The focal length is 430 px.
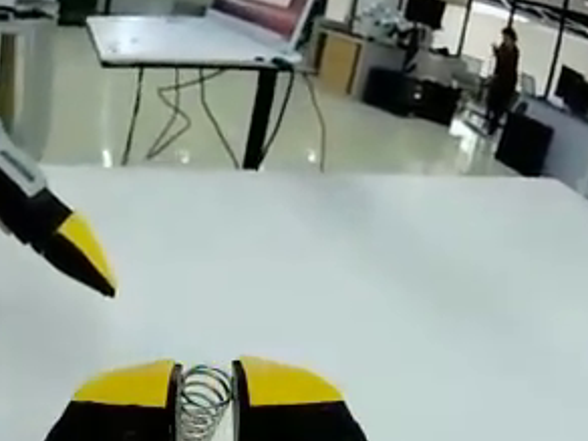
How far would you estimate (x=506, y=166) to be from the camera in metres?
3.986

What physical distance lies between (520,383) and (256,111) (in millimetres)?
659

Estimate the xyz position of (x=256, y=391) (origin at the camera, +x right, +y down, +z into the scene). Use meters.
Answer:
(-0.007, 0.040, 0.094)

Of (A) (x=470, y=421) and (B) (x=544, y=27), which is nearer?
(A) (x=470, y=421)

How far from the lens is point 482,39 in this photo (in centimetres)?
496.8

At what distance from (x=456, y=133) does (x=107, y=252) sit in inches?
188.16

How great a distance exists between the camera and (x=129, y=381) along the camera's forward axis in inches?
3.58

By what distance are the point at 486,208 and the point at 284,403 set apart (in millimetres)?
658

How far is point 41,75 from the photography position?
195.6 centimetres

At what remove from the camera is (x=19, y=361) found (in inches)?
8.59

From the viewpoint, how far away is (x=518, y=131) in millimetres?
3879

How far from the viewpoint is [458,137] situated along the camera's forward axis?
14.436 feet

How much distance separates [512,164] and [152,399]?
4531mm

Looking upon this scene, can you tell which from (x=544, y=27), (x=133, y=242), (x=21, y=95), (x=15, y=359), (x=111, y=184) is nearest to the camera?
(x=15, y=359)

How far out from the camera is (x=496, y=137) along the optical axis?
436.9cm

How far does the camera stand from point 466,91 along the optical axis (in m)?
4.645

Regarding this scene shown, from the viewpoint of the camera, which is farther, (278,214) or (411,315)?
(278,214)

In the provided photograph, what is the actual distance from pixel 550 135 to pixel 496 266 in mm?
3944

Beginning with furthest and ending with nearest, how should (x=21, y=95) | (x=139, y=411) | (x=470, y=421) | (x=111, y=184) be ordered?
(x=21, y=95) → (x=111, y=184) → (x=470, y=421) → (x=139, y=411)

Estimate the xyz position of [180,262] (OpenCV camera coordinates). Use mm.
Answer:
(-97, 37, 359)

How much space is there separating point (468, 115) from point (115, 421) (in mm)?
5195

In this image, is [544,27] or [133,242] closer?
[133,242]

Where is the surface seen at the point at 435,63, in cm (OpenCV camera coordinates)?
(170.4, -171.7, 449.7)
